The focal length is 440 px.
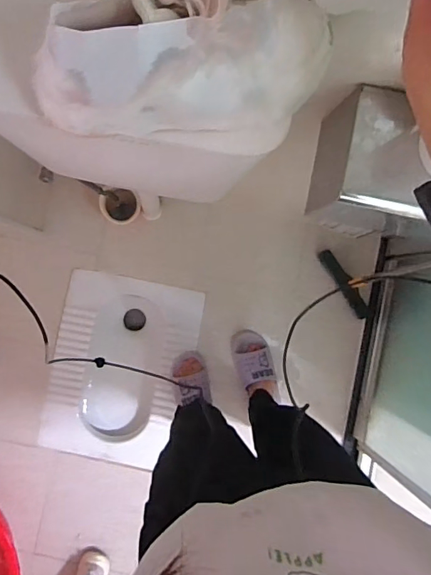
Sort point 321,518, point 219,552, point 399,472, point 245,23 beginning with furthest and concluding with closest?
point 399,472 > point 245,23 > point 321,518 > point 219,552

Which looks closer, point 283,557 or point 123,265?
point 283,557

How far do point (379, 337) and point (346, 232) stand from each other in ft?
1.032

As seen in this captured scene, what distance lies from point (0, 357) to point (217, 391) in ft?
2.235

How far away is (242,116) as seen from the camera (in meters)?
0.377

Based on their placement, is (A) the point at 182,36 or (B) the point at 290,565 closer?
(B) the point at 290,565

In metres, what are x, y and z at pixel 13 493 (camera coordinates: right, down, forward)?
(-0.617, 0.619, 1.284)

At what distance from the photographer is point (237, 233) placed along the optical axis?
131.8 centimetres

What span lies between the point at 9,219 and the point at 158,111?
100.0cm

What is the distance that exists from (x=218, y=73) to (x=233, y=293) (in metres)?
1.031

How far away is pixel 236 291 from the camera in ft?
4.412

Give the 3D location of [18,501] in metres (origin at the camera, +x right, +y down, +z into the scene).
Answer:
(-0.602, 0.643, 1.287)

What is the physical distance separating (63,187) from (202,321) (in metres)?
0.577

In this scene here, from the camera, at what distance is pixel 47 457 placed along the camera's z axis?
1318 millimetres

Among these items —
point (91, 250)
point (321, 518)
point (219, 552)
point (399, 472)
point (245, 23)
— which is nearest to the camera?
point (219, 552)

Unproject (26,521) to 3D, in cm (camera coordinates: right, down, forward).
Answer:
(-57.3, 69.9, 128.5)

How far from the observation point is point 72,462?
1.323 m

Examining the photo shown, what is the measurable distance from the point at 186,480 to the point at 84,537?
0.883 m

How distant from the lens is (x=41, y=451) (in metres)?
1.322

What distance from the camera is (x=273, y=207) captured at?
131.2 centimetres

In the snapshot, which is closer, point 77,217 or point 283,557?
point 283,557

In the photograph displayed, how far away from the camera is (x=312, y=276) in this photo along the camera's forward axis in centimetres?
135.4

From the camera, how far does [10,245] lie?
120.6 centimetres
